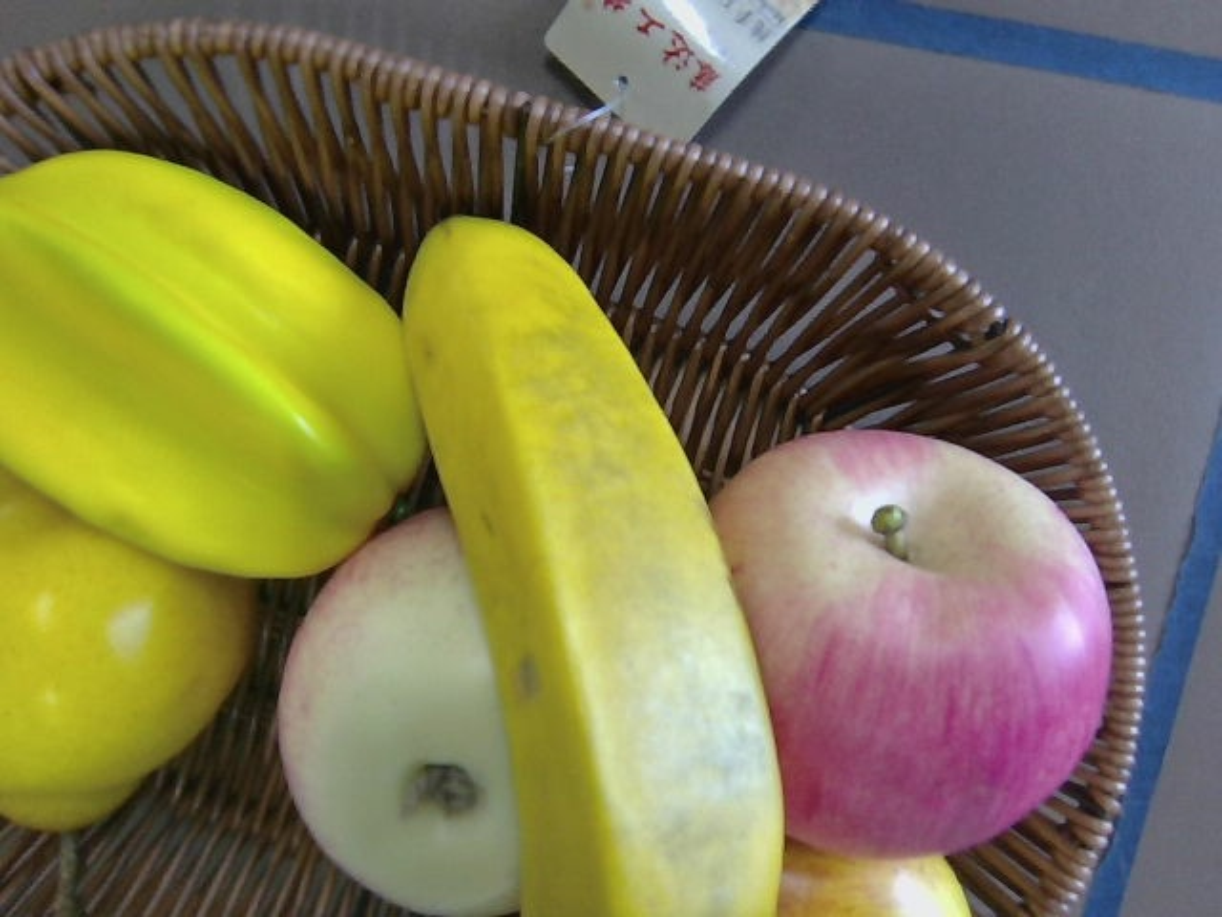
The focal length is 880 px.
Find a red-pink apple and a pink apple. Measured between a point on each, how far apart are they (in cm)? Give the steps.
Red-pink apple: pixel (392, 736), depth ≈ 15.5 cm
Pink apple: pixel (936, 679), depth ≈ 14.2 cm
Difference in the image plane ≈ 9.2 cm
Depth difference = 15.5 - 14.2 = 1.3 cm
Total distance = √(difference in the image plane² + depth difference²) = √(9.2² + 1.3²) = 9.3 cm
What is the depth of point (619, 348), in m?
0.169
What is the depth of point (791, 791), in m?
0.149
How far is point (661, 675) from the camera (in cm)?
13.3
